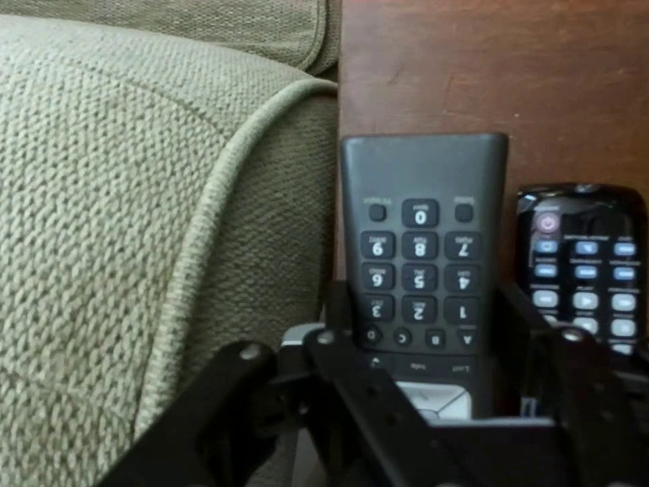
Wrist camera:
the remote control at pixel <421, 270> distance to camera (m)	0.153
the point at <155, 86>/the point at <557, 46> closer to camera	point at <155, 86>
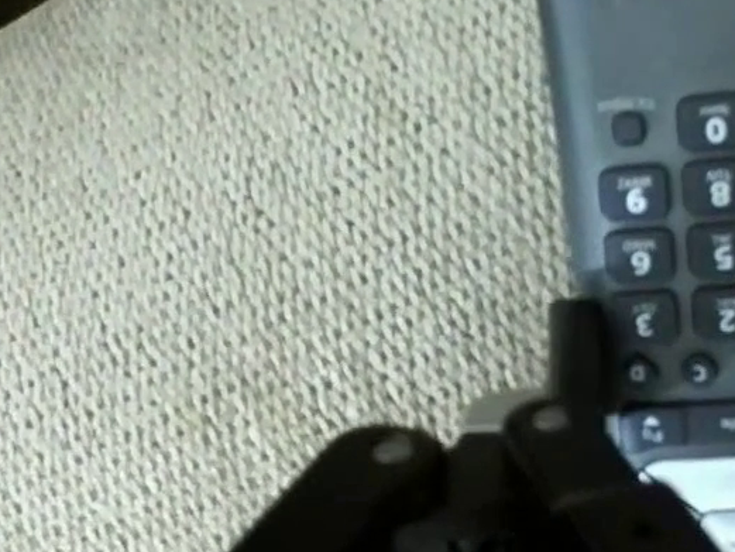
the armrest at pixel <239, 211> distance to camera (m)	0.206
the remote at pixel <717, 184>/the point at <260, 27> closer to camera	remote at pixel <717, 184>
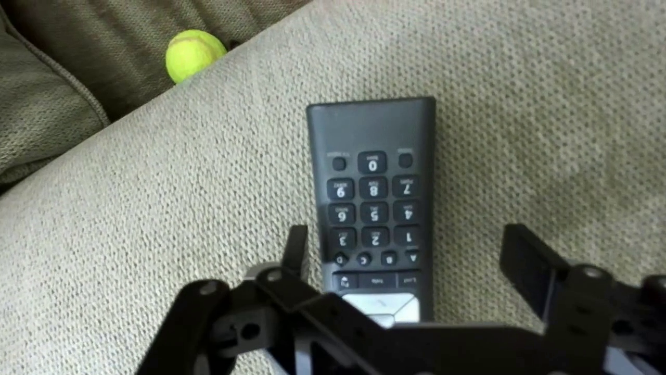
the yellow tennis ball at pixel <193, 55> distance to camera (m)	0.353
the point at <354, 30>/the black remote control at pixel <372, 209> closer to camera	black remote control at pixel <372, 209>
